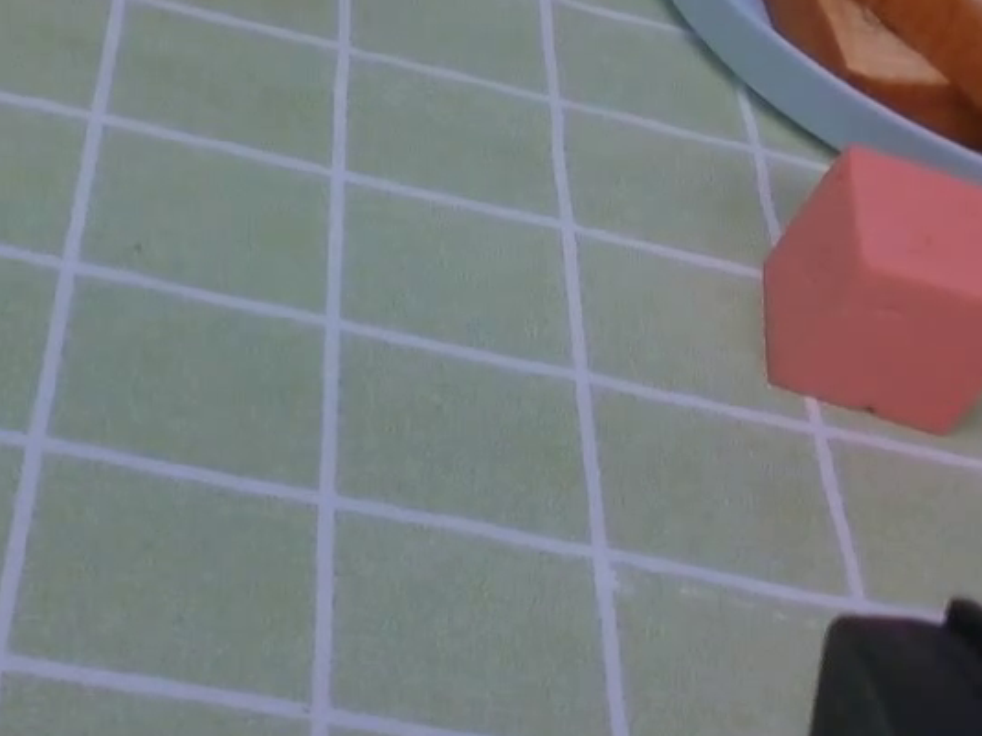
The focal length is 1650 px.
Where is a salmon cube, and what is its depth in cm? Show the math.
Pixel: (898, 283)
Opposite edges: (864, 410), (943, 173)
Apparent size = √((943 − 864)² + (410 − 173)²) = 250 px
Actual size ≈ 4.7 cm
Distance = focal length × actual size ÷ apparent size = 1650 × 4.7 ÷ 250 = 31.0 cm
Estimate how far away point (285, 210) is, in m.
0.308
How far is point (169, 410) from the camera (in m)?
0.269
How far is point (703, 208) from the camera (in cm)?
34.5
